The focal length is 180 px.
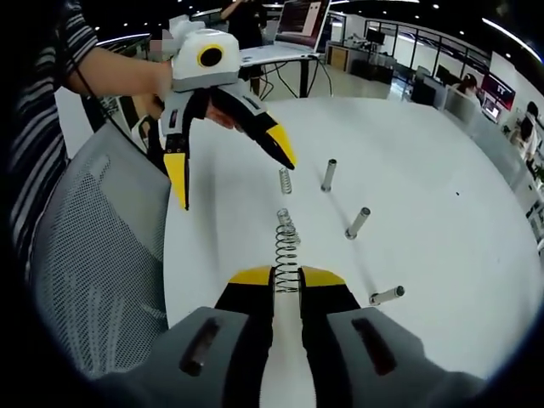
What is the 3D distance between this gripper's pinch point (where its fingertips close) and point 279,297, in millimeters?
77

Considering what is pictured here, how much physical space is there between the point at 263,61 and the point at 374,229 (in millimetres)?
528

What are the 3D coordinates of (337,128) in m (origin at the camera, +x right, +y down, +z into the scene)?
(0.152, -0.178, 0.441)

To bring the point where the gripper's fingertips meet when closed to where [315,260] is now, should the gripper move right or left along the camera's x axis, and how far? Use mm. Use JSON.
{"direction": "right", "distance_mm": 41}

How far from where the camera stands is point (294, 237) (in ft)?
0.767

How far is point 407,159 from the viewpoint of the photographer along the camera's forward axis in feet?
1.224

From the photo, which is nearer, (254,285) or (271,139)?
(254,285)

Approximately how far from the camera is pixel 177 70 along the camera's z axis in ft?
0.397

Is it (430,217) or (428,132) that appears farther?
(428,132)

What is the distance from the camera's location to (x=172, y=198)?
0.279 metres

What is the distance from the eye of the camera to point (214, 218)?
25.3 centimetres

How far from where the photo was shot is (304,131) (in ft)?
1.398

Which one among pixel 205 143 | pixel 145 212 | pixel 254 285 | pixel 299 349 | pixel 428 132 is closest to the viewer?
pixel 254 285

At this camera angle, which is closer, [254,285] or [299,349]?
[254,285]

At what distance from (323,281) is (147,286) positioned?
24.0 centimetres

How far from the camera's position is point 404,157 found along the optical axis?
1.235 feet

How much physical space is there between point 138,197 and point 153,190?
0.041 metres

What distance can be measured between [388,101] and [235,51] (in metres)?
0.759

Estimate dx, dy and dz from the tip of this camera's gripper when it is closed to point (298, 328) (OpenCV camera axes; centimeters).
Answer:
(1.6, 8.2, 3.0)

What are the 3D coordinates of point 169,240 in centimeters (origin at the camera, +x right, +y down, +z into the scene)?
(-16.2, 6.7, 22.4)

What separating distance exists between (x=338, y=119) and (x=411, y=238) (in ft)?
1.281

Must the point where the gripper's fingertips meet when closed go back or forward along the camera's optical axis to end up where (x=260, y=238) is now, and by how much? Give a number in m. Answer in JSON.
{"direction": "forward", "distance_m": 0.109}

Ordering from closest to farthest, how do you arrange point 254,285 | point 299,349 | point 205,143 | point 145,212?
point 254,285
point 299,349
point 145,212
point 205,143

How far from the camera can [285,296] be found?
18.2 centimetres

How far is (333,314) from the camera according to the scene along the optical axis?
0.060 metres

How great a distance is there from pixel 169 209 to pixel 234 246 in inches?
5.46

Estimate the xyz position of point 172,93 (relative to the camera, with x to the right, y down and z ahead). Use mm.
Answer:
(-112, -108, 142)
